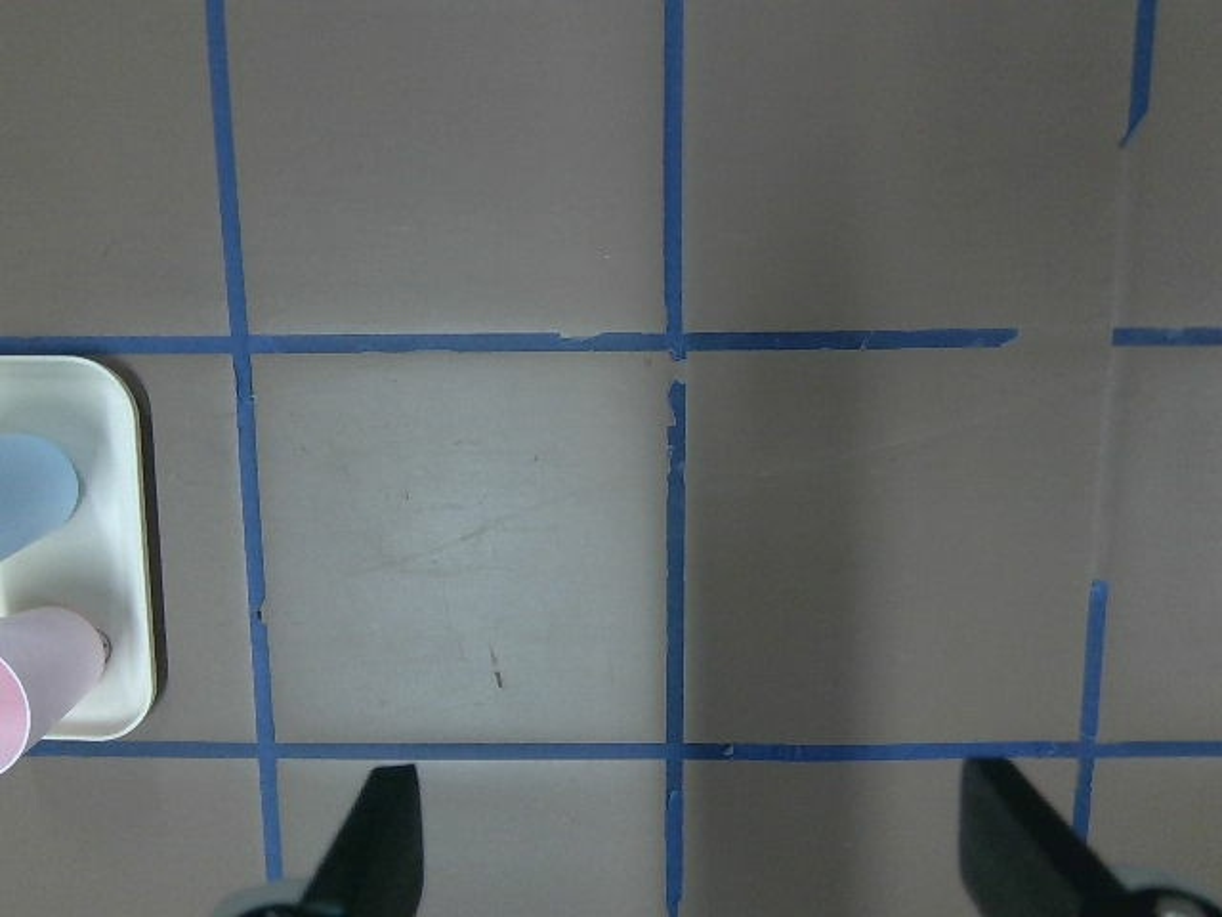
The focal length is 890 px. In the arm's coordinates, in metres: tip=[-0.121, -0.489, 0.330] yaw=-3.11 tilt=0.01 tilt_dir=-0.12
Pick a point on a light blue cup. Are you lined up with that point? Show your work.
Light blue cup: pixel (41, 486)
Where the gripper would land: (648, 497)
Error right in the image ≈ -0.320 m
Error up in the image ≈ 0.019 m
Image right, in the arm's axes = (cos(yaw), sin(yaw)) = (cos(-3.11), sin(-3.11)) = (-1.000, -0.032)
Image up, in the arm's axes = (-sin(yaw), cos(yaw)) = (0.032, -1.000)
Move = error right * image right + error up * image up = -0.320 * (-1.000, -0.032) + 0.019 * (0.032, -1.000) = (0.321, -0.009) m
New position = tip + move = (-0.121, -0.489) + (0.321, -0.009) = (0.200, -0.498) m
Length of the move = sqrt(0.321^2 + (-0.009)^2) = 0.321 m
Lined up (within 0.02 m)? 0.321 >= 0.02, so no
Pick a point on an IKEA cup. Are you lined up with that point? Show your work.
IKEA cup: pixel (52, 654)
Where the gripper would land: (648, 497)
Error right in the image ≈ -0.316 m
Error up in the image ≈ -0.069 m
Image right, in the arm's axes = (cos(yaw), sin(yaw)) = (cos(-3.11), sin(-3.11)) = (-1.000, -0.032)
Image up, in the arm's axes = (-sin(yaw), cos(yaw)) = (0.032, -1.000)
Move = error right * image right + error up * image up = -0.316 * (-1.000, -0.032) + (-0.069) * (0.032, -1.000) = (0.314, 0.079) m
New position = tip + move = (-0.121, -0.489) + (0.314, 0.079) = (0.193, -0.410) m
Length of the move = sqrt(0.314^2 + 0.079^2) = 0.324 m
Lined up (within 0.02 m)? 0.324 >= 0.02, so no
